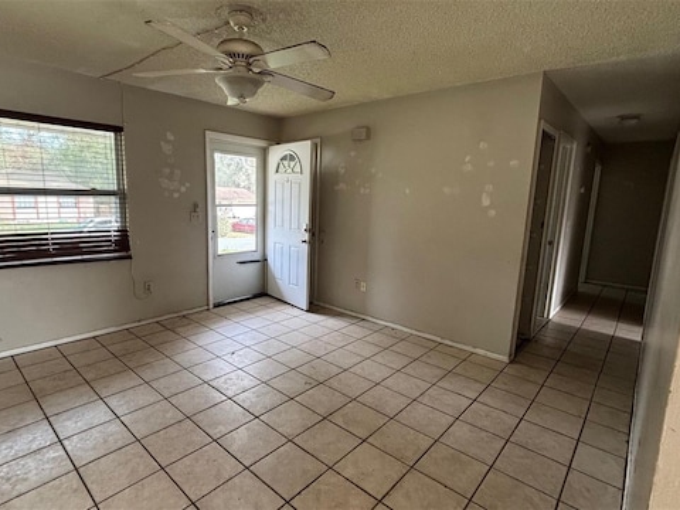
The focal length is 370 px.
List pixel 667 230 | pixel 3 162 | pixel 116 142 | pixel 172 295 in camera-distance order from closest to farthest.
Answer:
1. pixel 667 230
2. pixel 3 162
3. pixel 116 142
4. pixel 172 295

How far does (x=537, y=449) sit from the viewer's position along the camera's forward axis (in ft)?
7.00

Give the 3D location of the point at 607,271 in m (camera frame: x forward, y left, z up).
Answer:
(6.16, -4.22, -0.26)

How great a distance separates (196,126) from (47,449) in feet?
10.0

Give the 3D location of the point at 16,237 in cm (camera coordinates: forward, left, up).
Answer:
(279, 259, 14)

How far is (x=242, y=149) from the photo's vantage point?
438 centimetres

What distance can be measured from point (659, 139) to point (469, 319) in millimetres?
4594

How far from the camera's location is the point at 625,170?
5.91 meters

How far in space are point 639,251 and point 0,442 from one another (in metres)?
7.57

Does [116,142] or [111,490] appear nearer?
[111,490]

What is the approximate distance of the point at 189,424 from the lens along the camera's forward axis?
7.06 ft

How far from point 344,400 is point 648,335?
6.67ft

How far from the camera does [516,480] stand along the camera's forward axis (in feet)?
6.21

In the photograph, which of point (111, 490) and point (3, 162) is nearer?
point (111, 490)

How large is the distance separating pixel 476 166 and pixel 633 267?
4422mm

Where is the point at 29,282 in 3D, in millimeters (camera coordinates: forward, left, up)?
(2877, 2563, -226)

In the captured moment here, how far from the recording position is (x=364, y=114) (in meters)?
3.82

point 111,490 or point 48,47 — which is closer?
point 111,490

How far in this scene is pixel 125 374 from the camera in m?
2.67

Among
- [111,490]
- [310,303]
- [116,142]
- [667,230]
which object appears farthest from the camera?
[310,303]

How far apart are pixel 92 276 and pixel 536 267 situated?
13.7 ft

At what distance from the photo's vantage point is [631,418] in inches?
97.7

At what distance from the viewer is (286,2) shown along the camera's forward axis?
1830 mm
